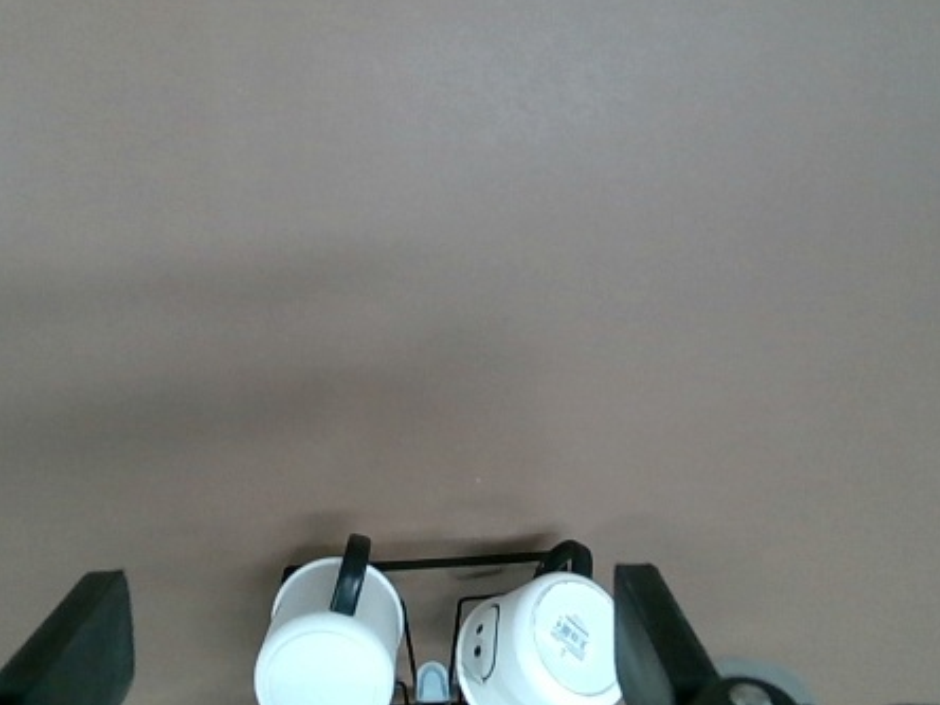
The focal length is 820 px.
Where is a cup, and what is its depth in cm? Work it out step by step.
Pixel: (327, 655)
Edges: (272, 623), (394, 658)
Size in pixels = sqrt((394 - 272)**2 + (658 - 623)**2) = 127 px
Physical size ~ 7.9 cm
Depth = focal length * physical size / size in pixels = 820 * 7.9 / 127 = 51.0 cm
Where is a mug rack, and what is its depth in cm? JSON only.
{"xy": [572, 555], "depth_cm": 57.6}
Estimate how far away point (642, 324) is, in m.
0.618
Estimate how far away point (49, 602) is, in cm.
64.2
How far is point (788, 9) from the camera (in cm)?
58.4
